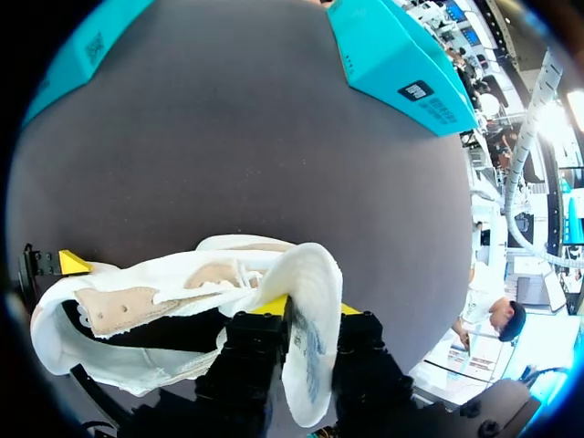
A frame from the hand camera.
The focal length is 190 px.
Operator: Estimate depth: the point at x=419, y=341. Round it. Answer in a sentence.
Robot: The distance between the camera and the point at x=419, y=341 comes out to 14 in.
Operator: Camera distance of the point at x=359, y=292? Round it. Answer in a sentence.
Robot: The image puts the point at x=359, y=292 at a depth of 10 in.
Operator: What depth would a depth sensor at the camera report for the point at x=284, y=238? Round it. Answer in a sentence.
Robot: The distance between the camera and the point at x=284, y=238 comes out to 8 in.
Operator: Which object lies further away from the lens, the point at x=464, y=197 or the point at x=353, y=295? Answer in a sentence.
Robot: As for the point at x=464, y=197 and the point at x=353, y=295, the farther away is the point at x=464, y=197.
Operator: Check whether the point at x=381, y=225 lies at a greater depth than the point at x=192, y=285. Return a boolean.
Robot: True
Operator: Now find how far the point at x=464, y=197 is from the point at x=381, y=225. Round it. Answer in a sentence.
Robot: The 3D distance between the point at x=381, y=225 and the point at x=464, y=197 comes to 20 in.
